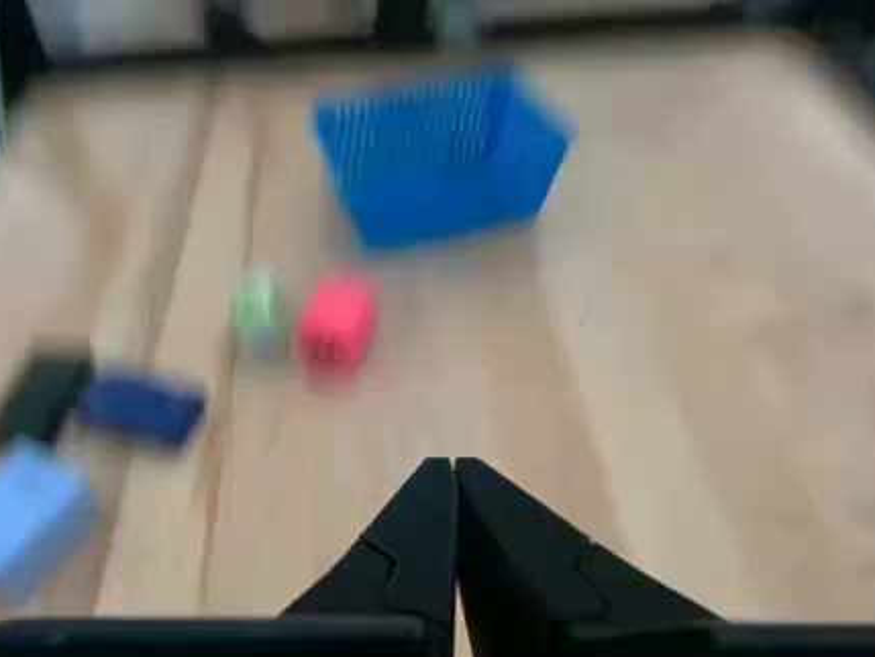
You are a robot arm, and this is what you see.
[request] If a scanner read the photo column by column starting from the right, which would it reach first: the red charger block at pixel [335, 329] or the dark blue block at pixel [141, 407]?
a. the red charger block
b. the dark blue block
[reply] a
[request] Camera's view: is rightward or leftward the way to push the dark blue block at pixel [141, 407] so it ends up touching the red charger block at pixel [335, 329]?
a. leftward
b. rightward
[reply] b
